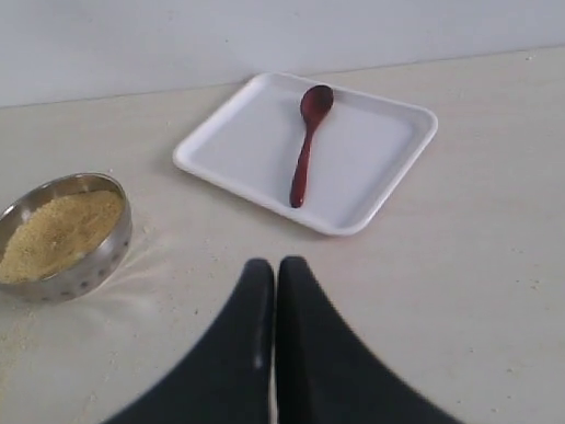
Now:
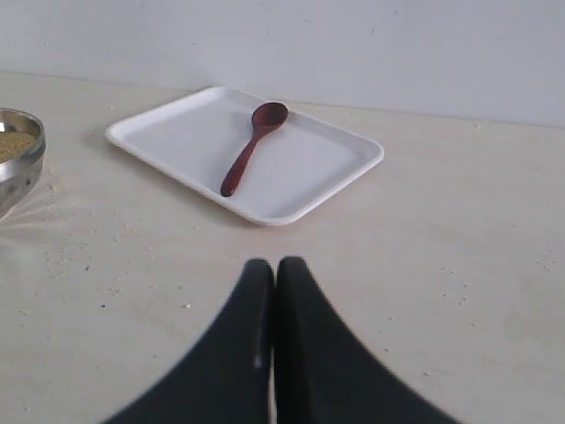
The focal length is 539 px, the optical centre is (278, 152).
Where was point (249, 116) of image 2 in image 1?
[297, 105]
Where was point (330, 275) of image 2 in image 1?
[408, 278]
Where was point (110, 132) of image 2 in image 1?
[176, 157]
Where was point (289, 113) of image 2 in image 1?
[335, 92]
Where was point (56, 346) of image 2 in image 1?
hidden
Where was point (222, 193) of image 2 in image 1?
[292, 204]
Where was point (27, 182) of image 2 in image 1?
[125, 244]
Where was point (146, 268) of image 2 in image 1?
hidden
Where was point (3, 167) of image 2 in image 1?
[106, 244]
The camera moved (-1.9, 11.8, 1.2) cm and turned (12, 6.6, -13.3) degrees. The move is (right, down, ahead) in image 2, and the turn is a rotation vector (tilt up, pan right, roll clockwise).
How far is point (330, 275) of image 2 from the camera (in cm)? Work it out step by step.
In image 1: (408, 278)
Lens distortion: small
Corrected for the turn = (408, 278) rotated by (-12, -6.6, 13.3) degrees = (304, 422)
Disparity in y = 422 - 275 = 147 px
Pixels from centre = 422 - 152 = 270 px
Depth = (focal length * move down - pixels from centre * move ahead) / disparity = (539 * 11.8 - 270 * 1.2) / 147 = (6360.2 - 324) / 147 = 6036.2 / 147 = 41.1 cm
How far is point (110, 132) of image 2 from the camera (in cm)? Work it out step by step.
In image 1: (176, 157)
Lens distortion: small
Corrected for the turn = (176, 157) rotated by (-12, -6.6, 13.3) degrees = (96, 240)
Disparity in y = 240 - 132 = 108 px
Pixels from centre = 240 - 152 = 88 px
Depth = (focal length * move down - pixels from centre * move ahead) / disparity = (539 * 11.8 - 88 * 1.2) / 108 = (6360.2 - 105.6) / 108 = 6254.6 / 108 = 57.9 cm
